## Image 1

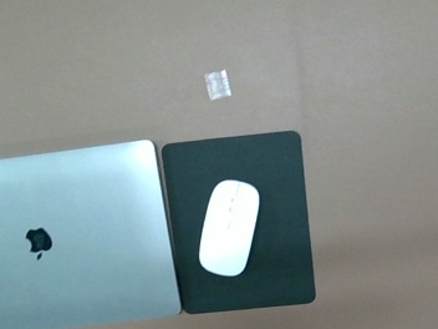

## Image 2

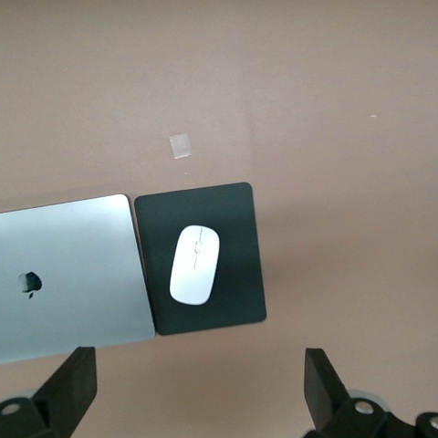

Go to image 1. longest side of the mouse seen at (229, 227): 113 mm
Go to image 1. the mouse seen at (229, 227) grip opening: 58 mm
